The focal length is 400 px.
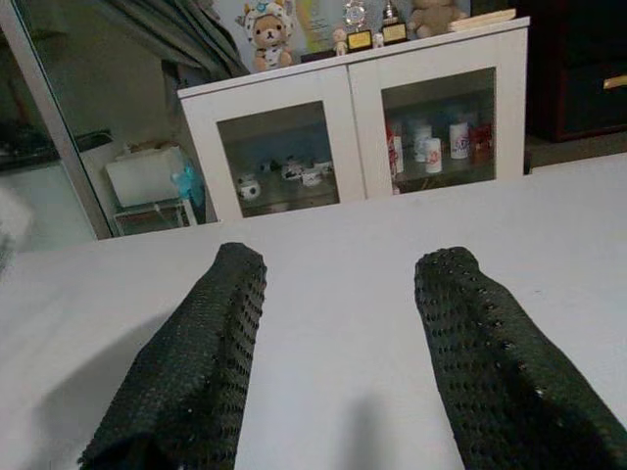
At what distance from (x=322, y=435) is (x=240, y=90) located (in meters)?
0.78

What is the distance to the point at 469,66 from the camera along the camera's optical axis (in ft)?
2.72

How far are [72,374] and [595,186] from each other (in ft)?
1.67

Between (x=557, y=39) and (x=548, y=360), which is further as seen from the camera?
(x=557, y=39)

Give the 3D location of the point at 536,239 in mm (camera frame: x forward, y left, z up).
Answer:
(334, -188, -8)

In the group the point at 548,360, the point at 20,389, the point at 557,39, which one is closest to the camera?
the point at 548,360

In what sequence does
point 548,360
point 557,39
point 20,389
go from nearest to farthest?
point 548,360 → point 20,389 → point 557,39

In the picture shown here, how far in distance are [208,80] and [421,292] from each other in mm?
1123

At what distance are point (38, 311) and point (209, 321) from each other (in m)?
0.41

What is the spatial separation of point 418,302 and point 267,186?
89.1 cm

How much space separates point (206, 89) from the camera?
2.787 ft

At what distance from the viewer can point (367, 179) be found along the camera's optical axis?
920 millimetres

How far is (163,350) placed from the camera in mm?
63

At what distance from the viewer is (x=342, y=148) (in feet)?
2.94

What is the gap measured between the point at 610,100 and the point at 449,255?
1030mm

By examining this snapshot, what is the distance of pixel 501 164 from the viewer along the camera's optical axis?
893 mm

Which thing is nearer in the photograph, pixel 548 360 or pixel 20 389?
pixel 548 360

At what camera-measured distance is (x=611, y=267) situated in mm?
280

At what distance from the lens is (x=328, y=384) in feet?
0.76

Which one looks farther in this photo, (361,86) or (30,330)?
(361,86)

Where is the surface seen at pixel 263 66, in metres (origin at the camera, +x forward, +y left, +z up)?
(1.021, 0.131, 0.423)

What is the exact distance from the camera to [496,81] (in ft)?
2.74

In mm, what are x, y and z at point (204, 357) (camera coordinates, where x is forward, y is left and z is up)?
(61, 17, -20)
